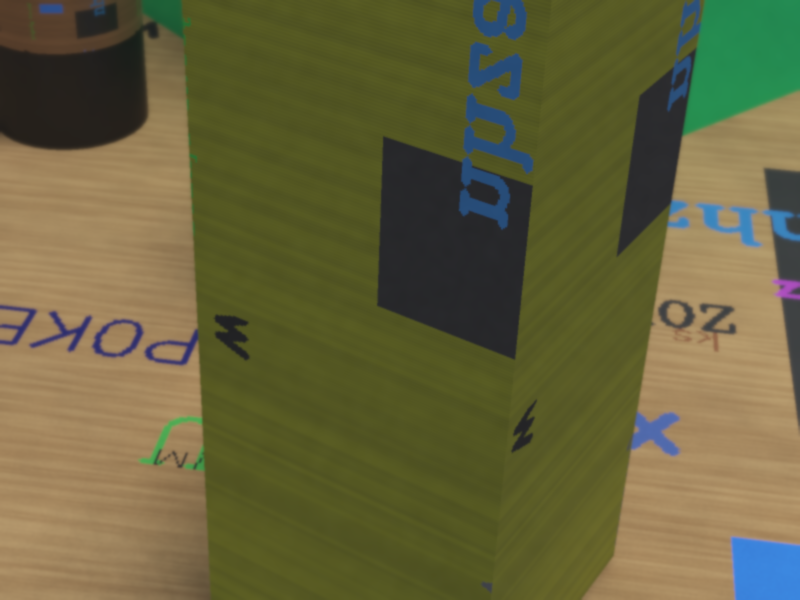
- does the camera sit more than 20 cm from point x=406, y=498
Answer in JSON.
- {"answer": true}
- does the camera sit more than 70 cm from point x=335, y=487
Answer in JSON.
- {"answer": false}
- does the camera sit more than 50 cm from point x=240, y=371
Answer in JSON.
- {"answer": false}
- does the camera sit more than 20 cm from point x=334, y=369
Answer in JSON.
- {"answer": true}
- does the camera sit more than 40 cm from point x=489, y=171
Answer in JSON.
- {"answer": false}
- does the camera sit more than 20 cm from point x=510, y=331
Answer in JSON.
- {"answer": true}
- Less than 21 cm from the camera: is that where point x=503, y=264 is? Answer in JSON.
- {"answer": false}
